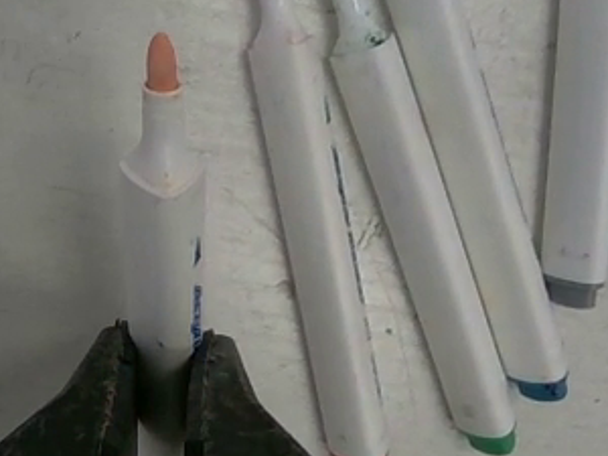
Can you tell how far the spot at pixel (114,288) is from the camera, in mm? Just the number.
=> 153
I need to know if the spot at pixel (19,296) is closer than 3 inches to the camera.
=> no
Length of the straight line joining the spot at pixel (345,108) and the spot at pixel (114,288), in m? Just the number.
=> 0.057
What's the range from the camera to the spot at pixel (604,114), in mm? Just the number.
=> 158
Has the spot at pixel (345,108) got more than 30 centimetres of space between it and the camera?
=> no
